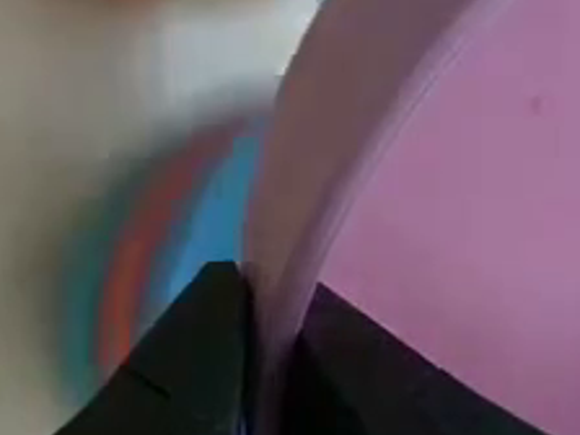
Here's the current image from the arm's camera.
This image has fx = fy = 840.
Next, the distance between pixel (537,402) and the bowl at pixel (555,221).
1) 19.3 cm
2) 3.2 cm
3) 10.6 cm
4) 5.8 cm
2) 3.2 cm
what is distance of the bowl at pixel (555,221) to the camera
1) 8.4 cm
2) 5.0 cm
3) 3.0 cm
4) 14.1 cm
4) 14.1 cm
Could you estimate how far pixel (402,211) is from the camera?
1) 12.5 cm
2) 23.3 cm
1) 12.5 cm
